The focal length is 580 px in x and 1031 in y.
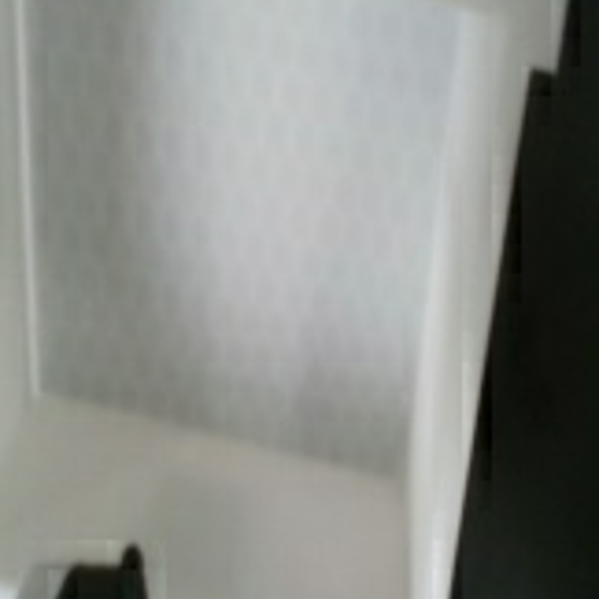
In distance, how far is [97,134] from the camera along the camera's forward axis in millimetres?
142

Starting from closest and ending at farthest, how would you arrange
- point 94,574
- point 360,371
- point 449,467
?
1. point 94,574
2. point 449,467
3. point 360,371

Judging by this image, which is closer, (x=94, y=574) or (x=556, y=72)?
(x=94, y=574)

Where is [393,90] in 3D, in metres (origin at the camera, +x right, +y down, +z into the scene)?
(0.022, -0.027, 0.132)

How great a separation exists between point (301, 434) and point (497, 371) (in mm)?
52

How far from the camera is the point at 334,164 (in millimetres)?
137

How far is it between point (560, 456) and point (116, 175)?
11.9 centimetres

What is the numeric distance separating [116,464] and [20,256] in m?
0.035

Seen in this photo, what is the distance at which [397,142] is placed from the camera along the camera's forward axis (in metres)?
0.135

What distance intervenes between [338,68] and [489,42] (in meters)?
0.049

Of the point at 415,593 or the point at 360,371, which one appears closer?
the point at 415,593

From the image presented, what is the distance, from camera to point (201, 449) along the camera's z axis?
0.495 feet

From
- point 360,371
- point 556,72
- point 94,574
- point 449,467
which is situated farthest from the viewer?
point 360,371

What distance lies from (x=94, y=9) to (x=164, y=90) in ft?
0.057

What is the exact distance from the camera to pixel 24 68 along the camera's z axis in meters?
0.138

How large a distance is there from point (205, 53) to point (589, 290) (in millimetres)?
97

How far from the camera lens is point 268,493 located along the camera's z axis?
0.472ft

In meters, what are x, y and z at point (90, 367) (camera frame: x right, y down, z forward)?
(-0.053, 0.010, 0.154)

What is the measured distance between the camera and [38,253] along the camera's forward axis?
0.148m

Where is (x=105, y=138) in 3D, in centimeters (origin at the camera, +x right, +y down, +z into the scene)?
(-4.5, -2.1, 14.2)

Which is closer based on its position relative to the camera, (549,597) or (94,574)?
(94,574)

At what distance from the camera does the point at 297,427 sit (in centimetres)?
15.3

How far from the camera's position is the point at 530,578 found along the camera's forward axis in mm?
160
